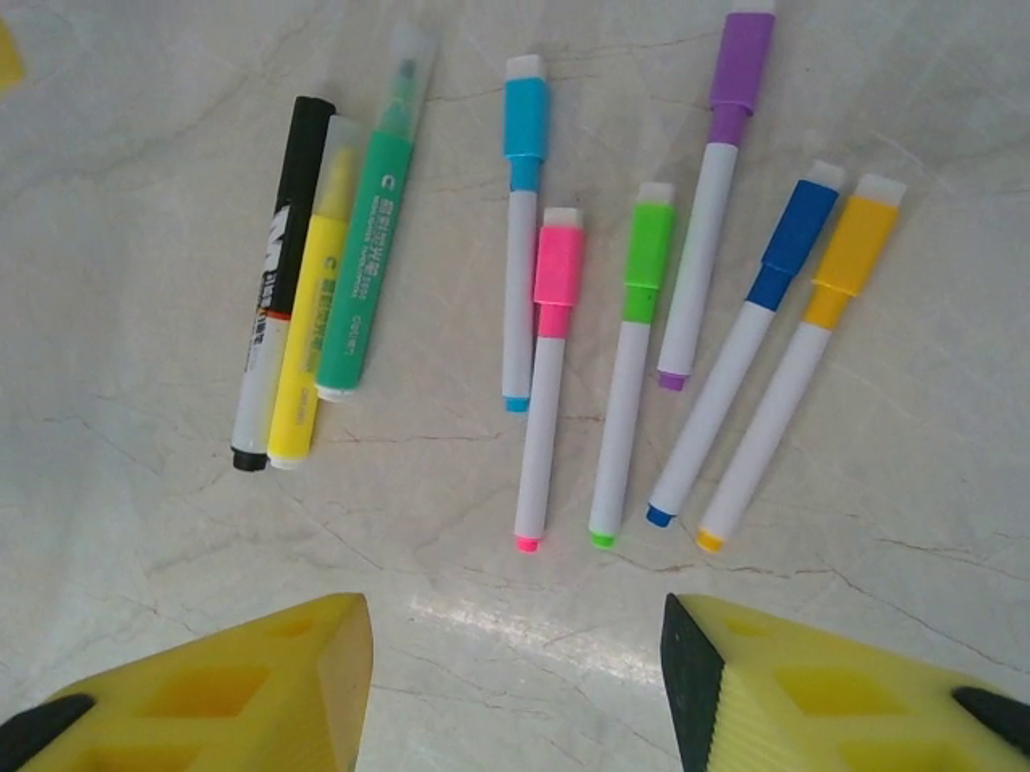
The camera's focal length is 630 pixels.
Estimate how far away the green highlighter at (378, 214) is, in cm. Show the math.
True size ≈ 1.5 cm
Edges: (355, 209), (397, 218)
Size in pixels = √((397 - 355)² + (218 - 209)²) = 43 px
Distance from the camera = focal length · true size / size in pixels = 630 · 1.5 / 43 = 22.0 cm
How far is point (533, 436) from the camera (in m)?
0.210
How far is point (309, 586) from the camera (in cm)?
26.0
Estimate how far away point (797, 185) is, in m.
0.170
